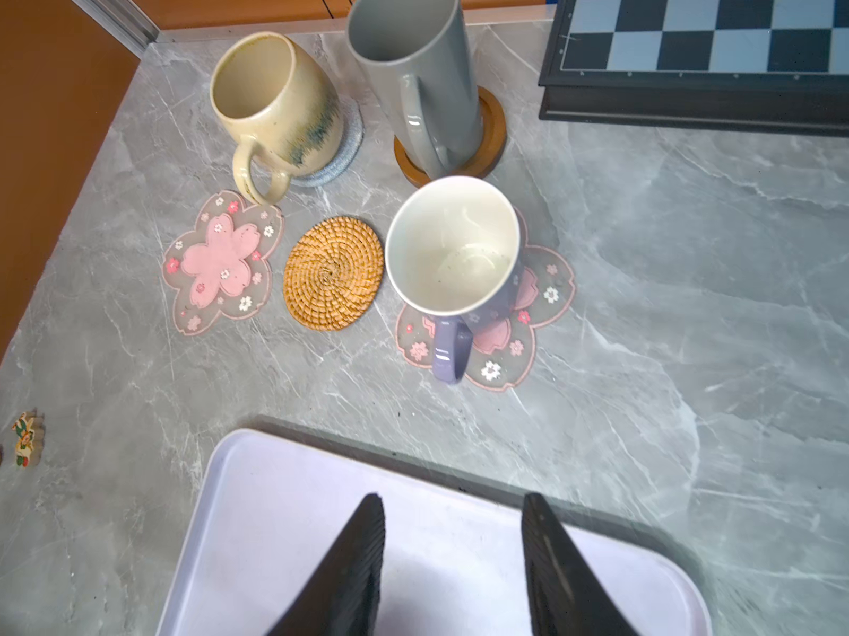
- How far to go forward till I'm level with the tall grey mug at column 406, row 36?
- 0.26 m
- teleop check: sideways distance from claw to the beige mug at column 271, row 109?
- Left: 0.15 m
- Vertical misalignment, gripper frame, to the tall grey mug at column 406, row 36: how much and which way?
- Up: 0.14 m
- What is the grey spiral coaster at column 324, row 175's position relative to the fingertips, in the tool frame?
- Left: 0.14 m, then up: 0.04 m, then forward: 0.33 m
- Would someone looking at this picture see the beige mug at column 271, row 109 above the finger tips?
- Yes
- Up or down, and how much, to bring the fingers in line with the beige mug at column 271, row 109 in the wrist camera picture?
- Up: 0.09 m
